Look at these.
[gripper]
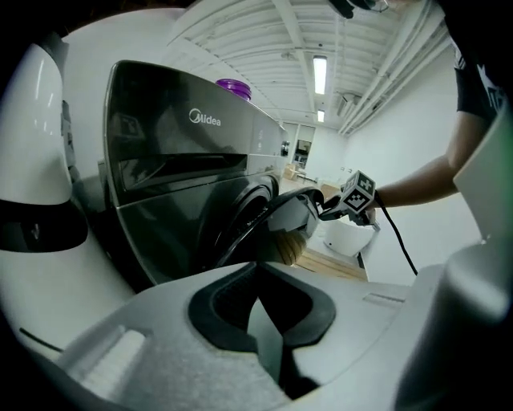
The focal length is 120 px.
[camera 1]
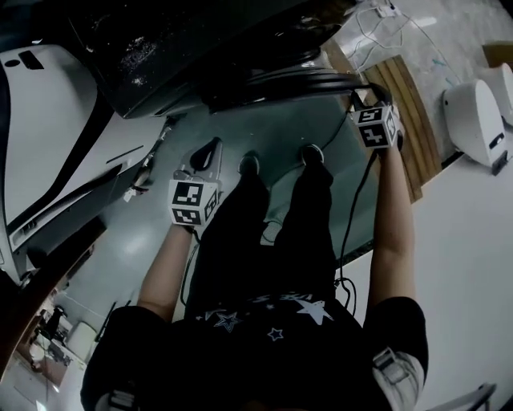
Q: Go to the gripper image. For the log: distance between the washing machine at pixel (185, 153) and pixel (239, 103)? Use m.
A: 0.1 m
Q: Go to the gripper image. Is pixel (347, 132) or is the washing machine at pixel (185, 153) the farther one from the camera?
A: Pixel (347, 132), it's more distant.
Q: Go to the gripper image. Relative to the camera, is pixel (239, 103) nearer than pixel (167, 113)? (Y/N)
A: N.
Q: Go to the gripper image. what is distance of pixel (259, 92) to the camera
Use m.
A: 3.0 m.
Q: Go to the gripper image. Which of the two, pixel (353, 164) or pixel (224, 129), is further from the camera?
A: Probably pixel (353, 164).
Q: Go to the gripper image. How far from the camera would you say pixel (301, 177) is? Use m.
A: Estimated at 5.0 m.
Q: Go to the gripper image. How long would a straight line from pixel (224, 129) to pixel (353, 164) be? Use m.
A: They're about 4.0 m apart.
